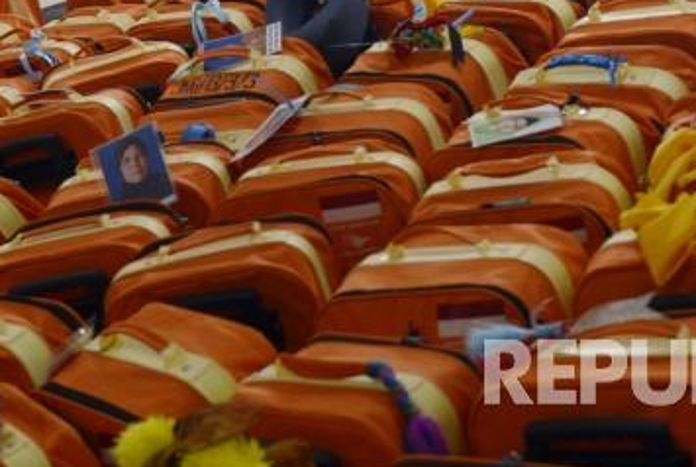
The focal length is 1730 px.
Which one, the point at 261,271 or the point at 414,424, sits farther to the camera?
the point at 261,271

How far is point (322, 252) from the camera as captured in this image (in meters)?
2.63

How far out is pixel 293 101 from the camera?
10.4 ft

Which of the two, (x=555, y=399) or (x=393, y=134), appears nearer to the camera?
(x=555, y=399)

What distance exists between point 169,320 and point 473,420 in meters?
0.56

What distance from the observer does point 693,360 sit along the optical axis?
76.2 inches

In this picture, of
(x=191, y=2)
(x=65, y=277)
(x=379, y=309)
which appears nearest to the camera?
(x=379, y=309)

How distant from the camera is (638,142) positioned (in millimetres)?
2728

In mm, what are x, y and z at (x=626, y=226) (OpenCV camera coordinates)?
(364, -9, 2267)

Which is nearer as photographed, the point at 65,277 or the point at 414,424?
the point at 414,424

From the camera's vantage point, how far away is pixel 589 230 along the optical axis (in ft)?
8.15

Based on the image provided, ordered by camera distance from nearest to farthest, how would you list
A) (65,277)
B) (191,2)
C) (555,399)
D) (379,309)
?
(555,399), (379,309), (65,277), (191,2)

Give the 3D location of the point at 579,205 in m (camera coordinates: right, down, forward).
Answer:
(0.33, -0.04, 2.49)

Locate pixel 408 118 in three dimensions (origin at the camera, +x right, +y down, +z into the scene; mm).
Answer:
(105, -198, 2988)

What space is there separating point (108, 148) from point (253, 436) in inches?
39.4

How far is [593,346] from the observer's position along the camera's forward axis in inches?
79.4

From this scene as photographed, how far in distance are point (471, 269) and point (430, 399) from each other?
286mm

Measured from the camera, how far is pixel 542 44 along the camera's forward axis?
11.0 ft

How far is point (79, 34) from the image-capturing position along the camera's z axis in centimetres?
417

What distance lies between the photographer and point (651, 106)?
2.81 meters

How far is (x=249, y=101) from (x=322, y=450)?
1.32 m

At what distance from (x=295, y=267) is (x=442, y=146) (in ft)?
1.48

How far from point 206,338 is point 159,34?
1.73 meters
